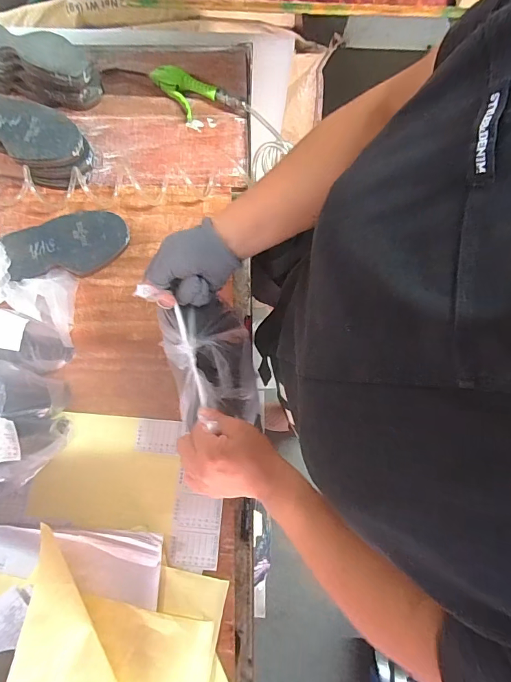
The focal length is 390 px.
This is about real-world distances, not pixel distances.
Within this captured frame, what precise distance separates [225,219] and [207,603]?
1.613ft

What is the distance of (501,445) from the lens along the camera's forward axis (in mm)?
159

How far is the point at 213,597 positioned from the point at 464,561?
0.450m

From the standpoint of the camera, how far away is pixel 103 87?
71.6 centimetres

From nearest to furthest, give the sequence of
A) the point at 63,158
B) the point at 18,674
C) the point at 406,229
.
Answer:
the point at 406,229, the point at 18,674, the point at 63,158

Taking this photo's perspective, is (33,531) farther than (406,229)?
Yes

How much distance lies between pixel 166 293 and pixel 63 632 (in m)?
0.412

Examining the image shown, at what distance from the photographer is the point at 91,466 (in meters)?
0.561

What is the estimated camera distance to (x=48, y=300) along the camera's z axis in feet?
1.896

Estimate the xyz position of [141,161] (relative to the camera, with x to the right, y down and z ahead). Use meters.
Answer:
(-0.203, -0.317, 0.691)

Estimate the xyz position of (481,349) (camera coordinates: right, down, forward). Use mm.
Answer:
(96, 4, 170)

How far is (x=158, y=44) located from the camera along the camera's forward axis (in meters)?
0.747

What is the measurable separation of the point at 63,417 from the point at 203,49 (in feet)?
2.342

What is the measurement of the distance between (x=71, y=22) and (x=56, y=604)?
3.929 ft

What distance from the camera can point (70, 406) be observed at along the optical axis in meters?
0.577

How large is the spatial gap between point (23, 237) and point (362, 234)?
1.959 feet

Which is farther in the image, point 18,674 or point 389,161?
point 18,674

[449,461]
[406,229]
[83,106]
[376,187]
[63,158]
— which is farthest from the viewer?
[83,106]

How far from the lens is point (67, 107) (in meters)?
0.697

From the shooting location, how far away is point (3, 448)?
16.02 inches

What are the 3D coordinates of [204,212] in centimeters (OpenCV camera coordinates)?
(-8.9, -21.9, 66.8)

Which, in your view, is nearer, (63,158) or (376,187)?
(376,187)

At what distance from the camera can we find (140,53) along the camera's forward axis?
74.2cm
